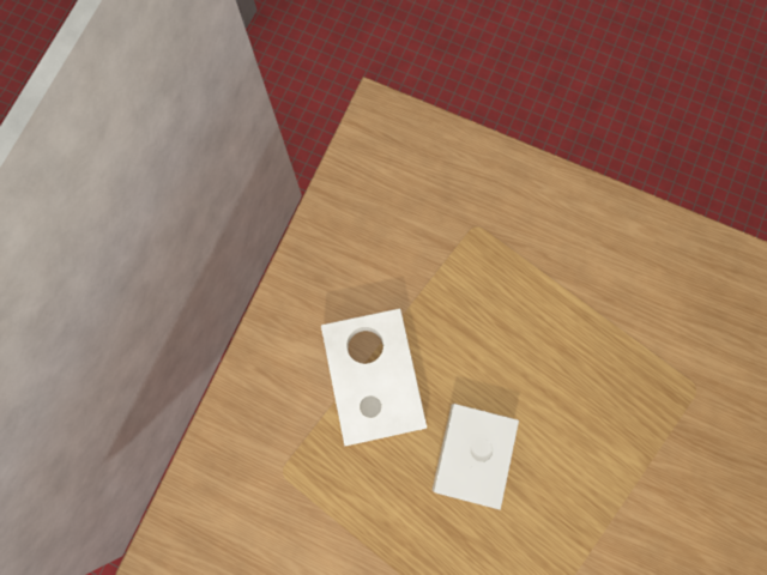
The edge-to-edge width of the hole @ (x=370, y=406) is 26 millimetres.
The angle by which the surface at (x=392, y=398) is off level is 0°.
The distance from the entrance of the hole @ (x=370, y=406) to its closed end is 23 millimetres.
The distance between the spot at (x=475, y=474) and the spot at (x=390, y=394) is 132 millimetres.
